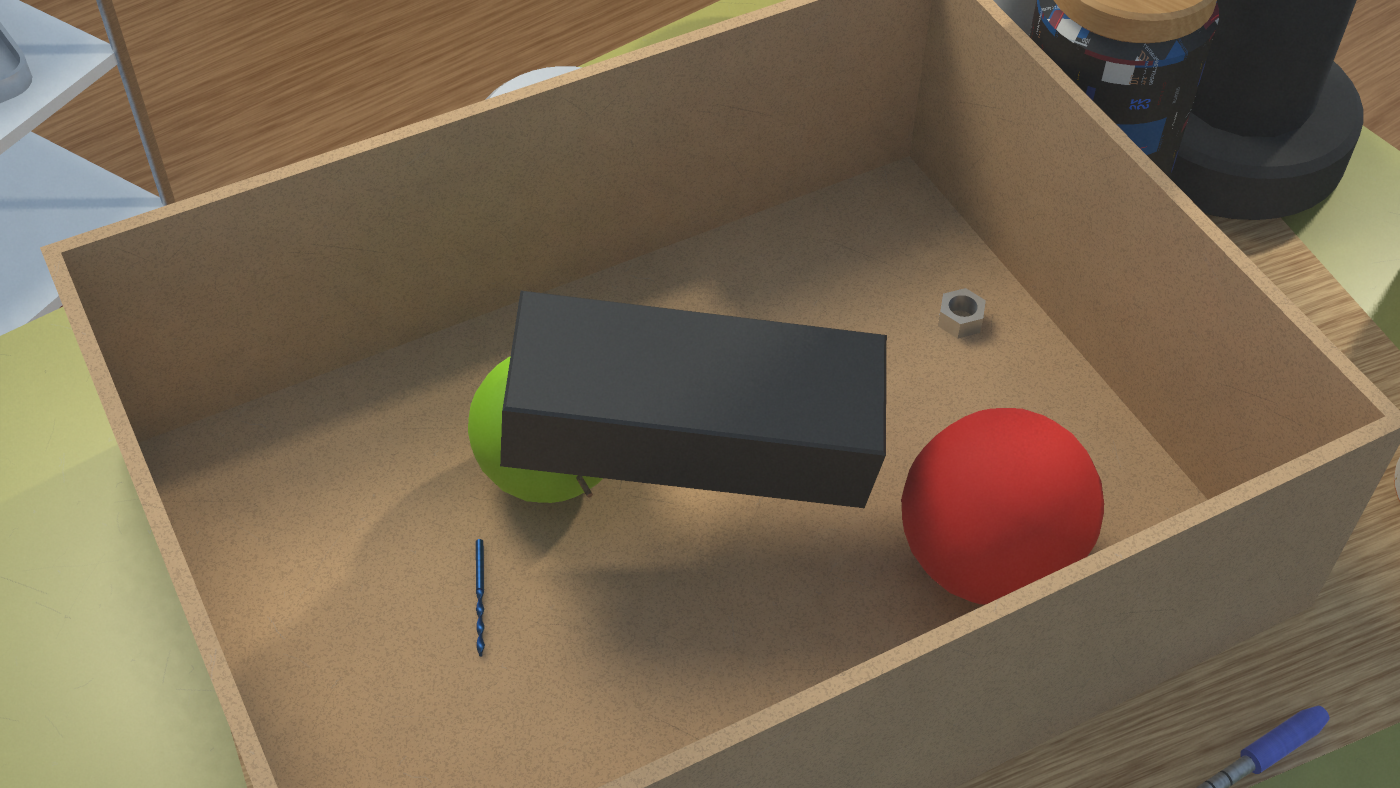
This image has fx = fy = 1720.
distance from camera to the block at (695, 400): 0.627 m
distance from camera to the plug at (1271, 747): 0.640 m
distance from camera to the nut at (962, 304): 0.782 m
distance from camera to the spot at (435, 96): 2.072 m
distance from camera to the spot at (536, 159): 0.727 m
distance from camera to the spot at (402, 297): 0.748 m
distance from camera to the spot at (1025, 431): 0.644 m
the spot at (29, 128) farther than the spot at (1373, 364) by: 0.698 m
